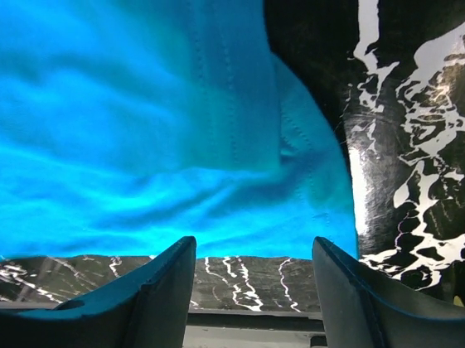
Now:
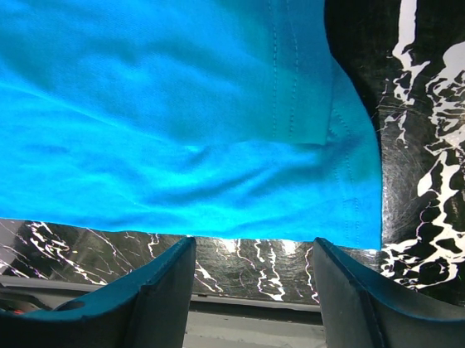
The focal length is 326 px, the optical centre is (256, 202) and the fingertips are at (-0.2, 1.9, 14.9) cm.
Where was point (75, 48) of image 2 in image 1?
out of view
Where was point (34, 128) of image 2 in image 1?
out of view
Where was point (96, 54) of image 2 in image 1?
out of view
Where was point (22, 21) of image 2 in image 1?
out of view
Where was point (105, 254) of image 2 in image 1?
[66, 276]
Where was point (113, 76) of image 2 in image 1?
[15, 99]
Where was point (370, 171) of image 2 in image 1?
[339, 186]
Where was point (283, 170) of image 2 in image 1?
[242, 188]
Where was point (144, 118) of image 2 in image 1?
[64, 147]
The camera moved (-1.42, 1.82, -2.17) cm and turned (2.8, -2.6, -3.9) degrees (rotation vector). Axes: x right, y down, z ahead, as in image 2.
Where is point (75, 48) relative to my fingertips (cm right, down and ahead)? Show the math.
In image 1: out of view, so can't triangulate
Depth by eye ≈ 13.7 cm
Right of the camera ≈ -7.8 cm
Down from the camera ≈ -6.6 cm
Offset = (right, down, depth) - fingertips = (-7.8, -6.6, 13.7) - (-0.2, 1.9, 14.9) = (-7.6, -8.5, -1.2) cm
Between the fingers? no
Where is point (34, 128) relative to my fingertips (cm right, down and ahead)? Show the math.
In image 1: out of view, so can't triangulate
Depth by eye ≈ 19.9 cm
Right of the camera ≈ -13.8 cm
Down from the camera ≈ -4.6 cm
Offset = (right, down, depth) - fingertips = (-13.8, -4.6, 19.9) - (-0.2, 1.9, 14.9) = (-13.6, -6.5, 5.0) cm
Between the fingers? no
